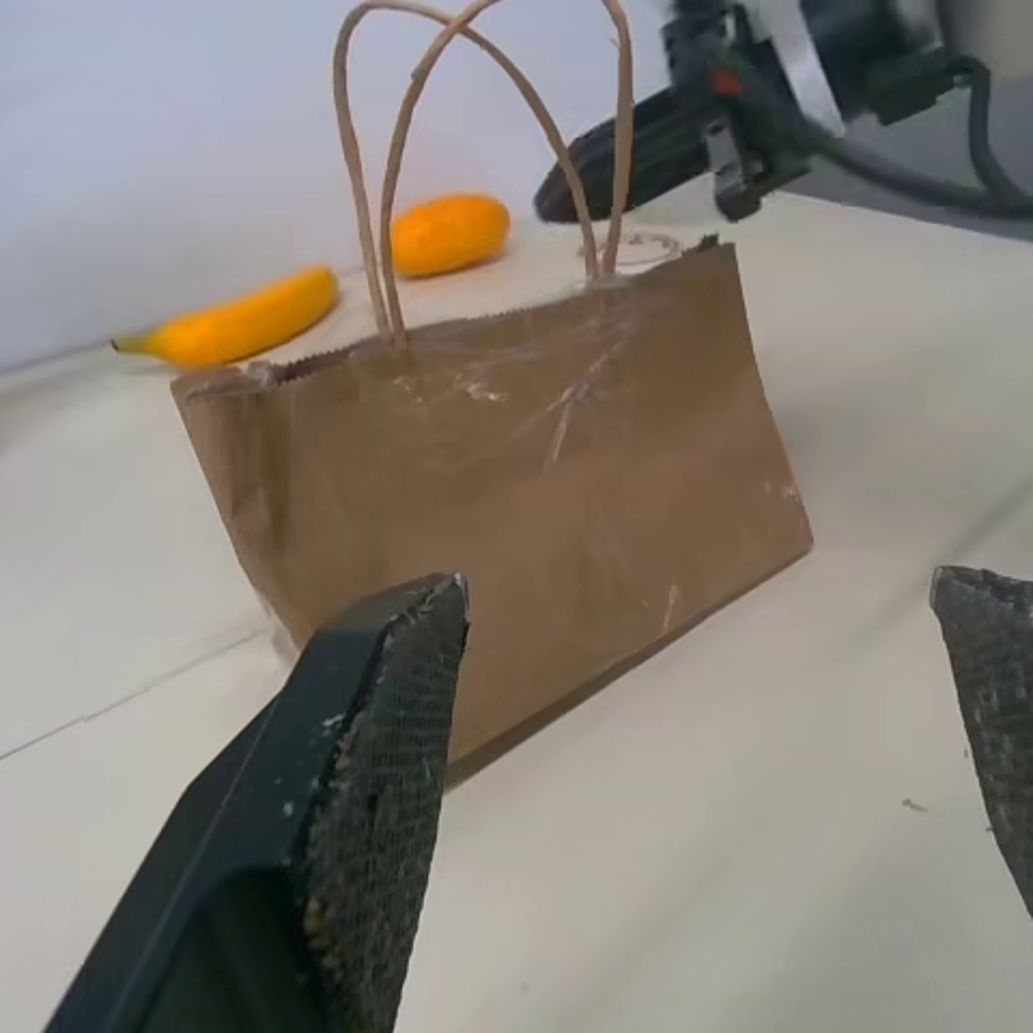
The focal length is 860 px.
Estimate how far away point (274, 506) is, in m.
0.229
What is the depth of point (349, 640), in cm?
7.7
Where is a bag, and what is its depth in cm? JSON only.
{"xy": [508, 519], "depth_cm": 26.4}
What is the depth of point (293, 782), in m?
0.062
